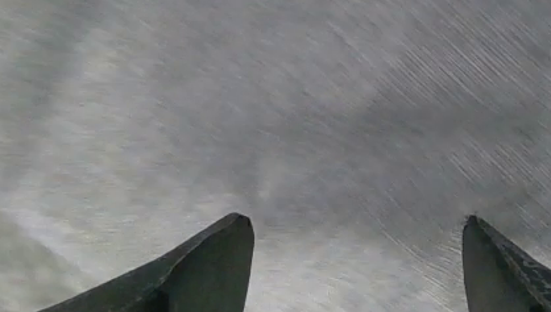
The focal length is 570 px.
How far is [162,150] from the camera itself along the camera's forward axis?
17.1 cm

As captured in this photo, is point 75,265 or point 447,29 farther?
point 75,265

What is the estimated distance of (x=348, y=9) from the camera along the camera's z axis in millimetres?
131

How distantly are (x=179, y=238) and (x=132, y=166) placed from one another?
0.027 m

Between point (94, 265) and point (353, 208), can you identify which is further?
point (94, 265)

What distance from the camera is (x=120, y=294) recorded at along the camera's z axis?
0.096 metres

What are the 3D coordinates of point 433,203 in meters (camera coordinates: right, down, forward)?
(0.041, 0.012, 0.145)

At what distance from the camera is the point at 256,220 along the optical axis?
0.170m

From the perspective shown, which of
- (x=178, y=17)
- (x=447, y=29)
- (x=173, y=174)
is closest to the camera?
(x=447, y=29)

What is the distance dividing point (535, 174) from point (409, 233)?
0.126ft

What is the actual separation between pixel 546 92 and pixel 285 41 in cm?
6.3

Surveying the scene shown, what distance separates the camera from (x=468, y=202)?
14.2 centimetres

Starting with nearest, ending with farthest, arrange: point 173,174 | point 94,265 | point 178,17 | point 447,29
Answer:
point 447,29, point 178,17, point 173,174, point 94,265

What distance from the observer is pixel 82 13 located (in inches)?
6.26

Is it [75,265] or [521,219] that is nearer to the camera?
[521,219]

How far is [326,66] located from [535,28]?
1.96 inches

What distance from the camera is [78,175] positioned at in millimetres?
188

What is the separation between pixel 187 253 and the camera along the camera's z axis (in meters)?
0.115

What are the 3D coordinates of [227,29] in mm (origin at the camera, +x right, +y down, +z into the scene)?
(-11, -31, 145)

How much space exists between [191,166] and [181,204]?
0.015 metres

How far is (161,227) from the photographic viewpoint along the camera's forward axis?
0.185 metres

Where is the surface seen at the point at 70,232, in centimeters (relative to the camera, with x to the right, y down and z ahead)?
(-6.6, 2.5, 20.2)

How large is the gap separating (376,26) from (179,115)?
0.202 feet
